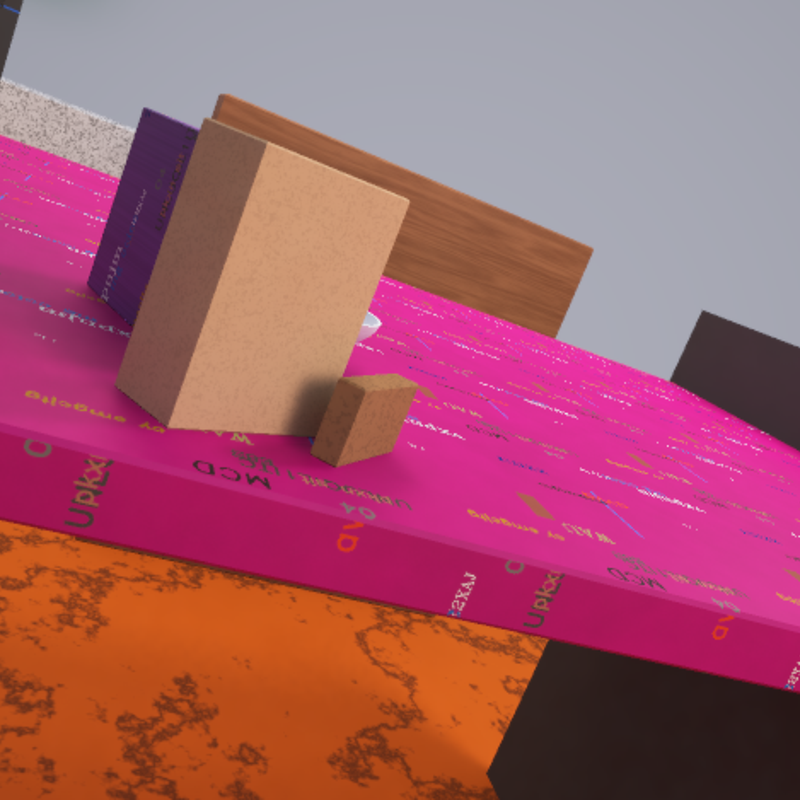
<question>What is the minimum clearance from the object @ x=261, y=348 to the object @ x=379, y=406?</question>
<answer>About 0.9 cm.</answer>
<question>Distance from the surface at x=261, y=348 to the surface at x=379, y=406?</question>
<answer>About 5.4 cm.</answer>
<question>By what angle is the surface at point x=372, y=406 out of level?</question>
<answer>About 90 degrees.</answer>
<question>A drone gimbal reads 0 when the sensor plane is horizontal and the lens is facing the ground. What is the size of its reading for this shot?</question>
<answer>About 78 degrees.</answer>
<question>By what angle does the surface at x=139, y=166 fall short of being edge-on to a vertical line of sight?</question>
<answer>About 0 degrees.</answer>
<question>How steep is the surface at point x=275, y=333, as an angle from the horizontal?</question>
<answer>About 90 degrees.</answer>
